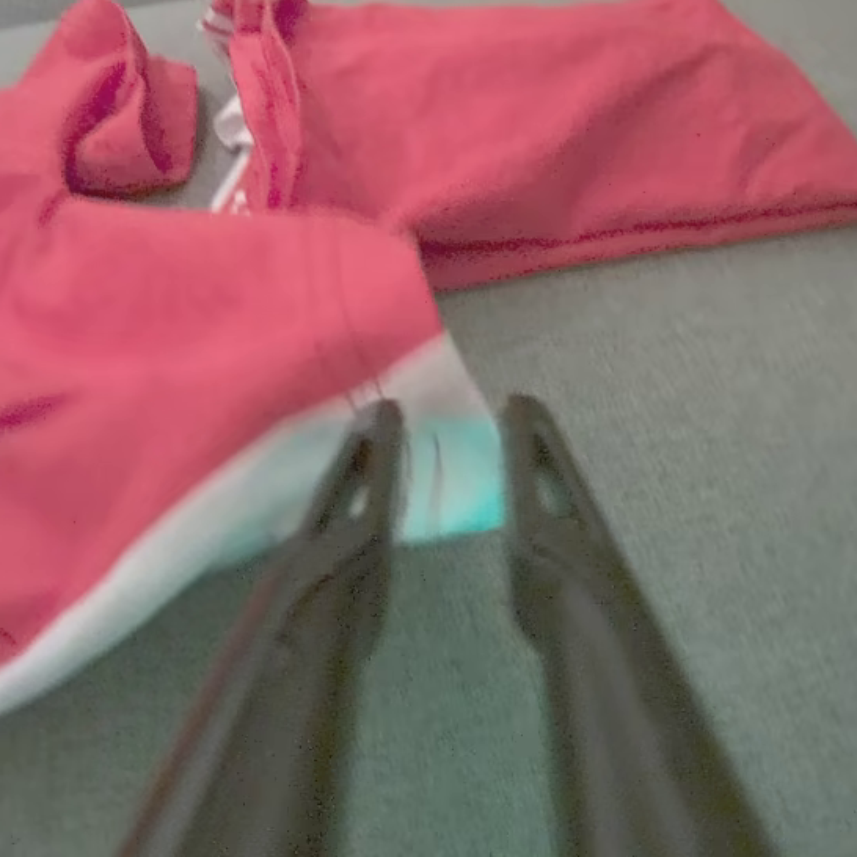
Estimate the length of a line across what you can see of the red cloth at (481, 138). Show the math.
True size ≈ 19.5 cm
Edge pixels: (255, 138), (854, 138)
Size in the image = 854 − 255 = 599 px
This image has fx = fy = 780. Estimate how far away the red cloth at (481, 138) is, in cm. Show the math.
Depth = focal length × true size ÷ size in the image = 780 × 19.5 ÷ 599 = 25.4 cm
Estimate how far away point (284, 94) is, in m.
0.233
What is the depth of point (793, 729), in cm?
16.2
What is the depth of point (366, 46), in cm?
25.6
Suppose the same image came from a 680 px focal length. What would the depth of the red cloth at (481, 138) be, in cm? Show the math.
Depth = focal length × true size ÷ size in the image = 680 × 19.5 ÷ 599 = 22.1 cm
